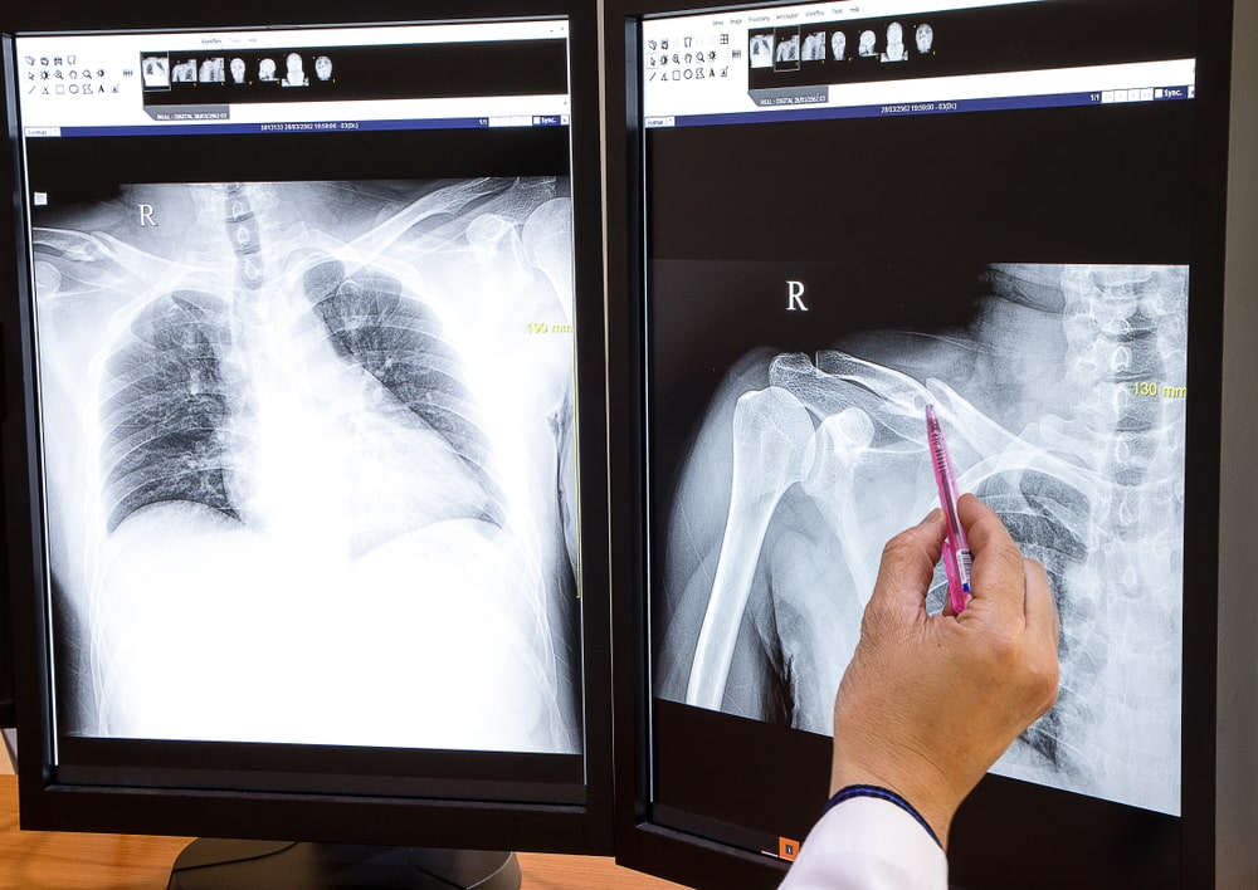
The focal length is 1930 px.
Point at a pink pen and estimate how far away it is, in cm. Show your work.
Position in the image: (954, 521)
Endpoints: (931, 405), (964, 609)
Apparent size = sqrt((964 - 931)^2 + (609 - 405)^2) = 207 px
Physical size ≈ 10.0 cm
Distance = focal length * physical size / apparent size = 1930 * 10.0 / 207 = 93.2 cm
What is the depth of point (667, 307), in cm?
107.2
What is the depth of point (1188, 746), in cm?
92.2
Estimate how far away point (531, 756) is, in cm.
114.5
